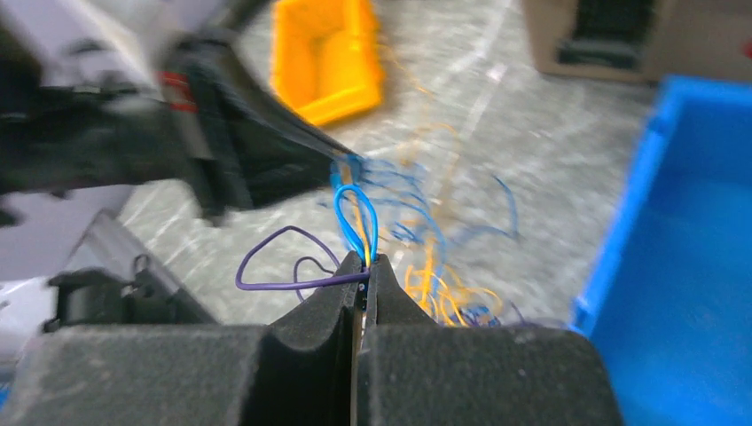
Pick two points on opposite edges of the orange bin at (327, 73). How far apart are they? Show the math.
Real size ≈ 13.4 cm
Edges: (272, 63), (379, 63)
Apparent size = 379 - 272 = 107 px
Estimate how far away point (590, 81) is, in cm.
38.9
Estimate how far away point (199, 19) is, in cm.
68.0
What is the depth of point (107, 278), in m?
0.434
